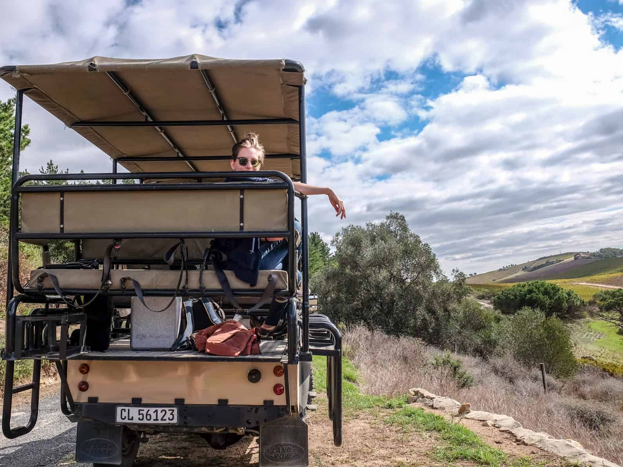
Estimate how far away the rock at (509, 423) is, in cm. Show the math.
Opposite edges: (494, 425), (521, 425)
Actual span ≈ 33.8 cm
Apparent span = 521 - 494 = 27 px
Focal length ≈ 490 px
Distance = focal length · actual span / apparent span = 490 · 33.8 / 27 = 613.4 cm
